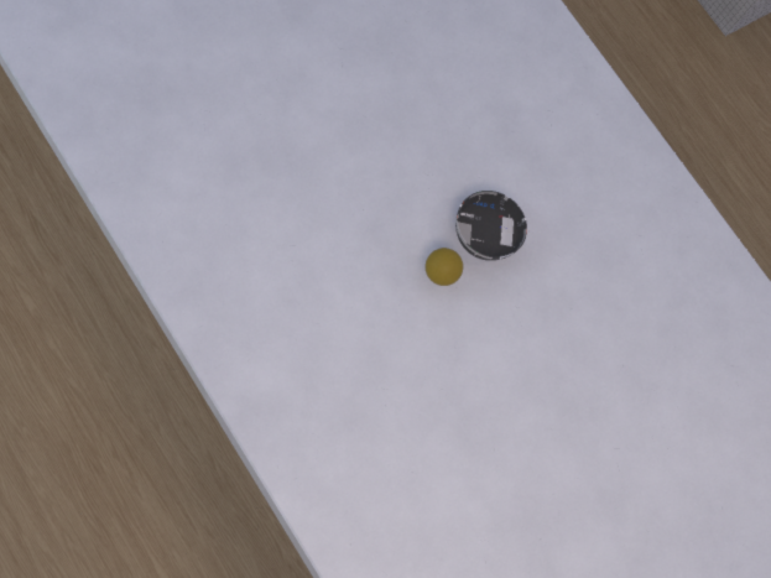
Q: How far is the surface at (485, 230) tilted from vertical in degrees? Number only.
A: 90
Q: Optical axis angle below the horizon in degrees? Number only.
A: 66
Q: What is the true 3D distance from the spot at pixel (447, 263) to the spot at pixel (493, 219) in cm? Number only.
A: 10.1
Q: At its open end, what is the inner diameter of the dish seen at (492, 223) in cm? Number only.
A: 7.6
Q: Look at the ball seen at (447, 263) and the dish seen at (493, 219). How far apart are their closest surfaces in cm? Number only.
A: 1.6
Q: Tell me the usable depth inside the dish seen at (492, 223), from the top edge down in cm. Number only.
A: 1.8
